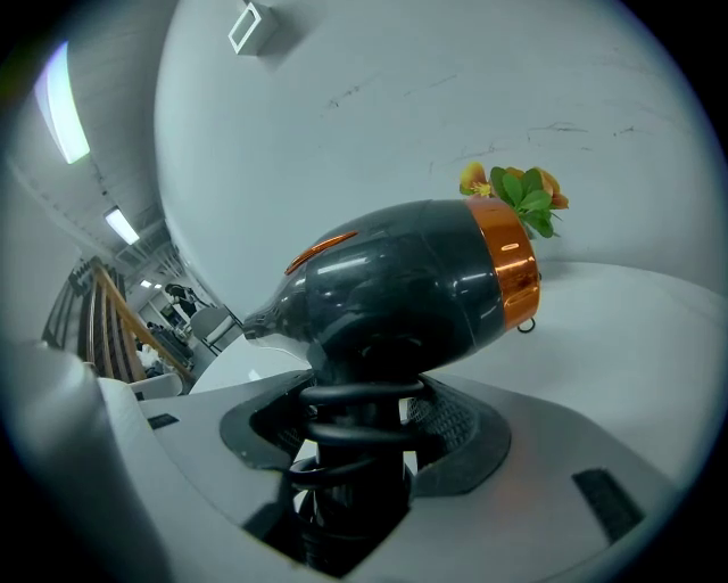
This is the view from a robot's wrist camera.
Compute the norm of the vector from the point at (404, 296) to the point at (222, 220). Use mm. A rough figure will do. Approximately 865 millimetres.
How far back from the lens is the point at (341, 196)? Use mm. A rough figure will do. Close to 287 millimetres.
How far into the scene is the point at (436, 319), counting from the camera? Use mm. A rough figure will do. Depth: 71 millimetres.
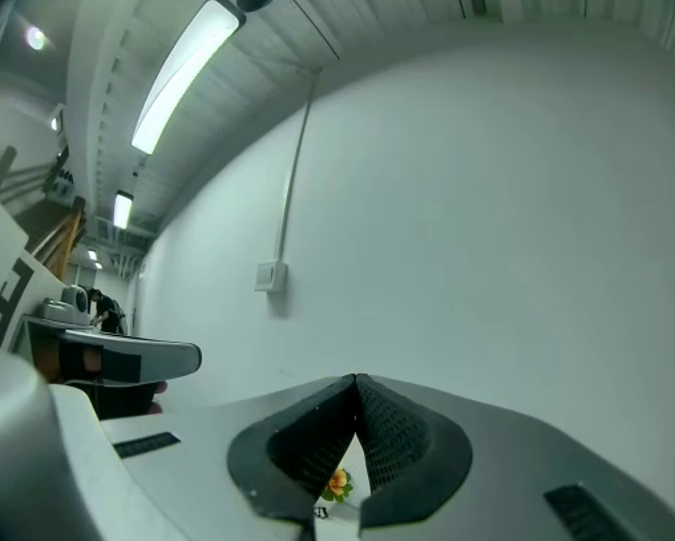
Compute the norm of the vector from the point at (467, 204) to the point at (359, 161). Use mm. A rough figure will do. Approximately 322 millimetres.
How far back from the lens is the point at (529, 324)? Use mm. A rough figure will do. Close to 236 millimetres.
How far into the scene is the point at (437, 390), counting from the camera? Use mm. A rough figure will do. Depth: 294 millimetres.
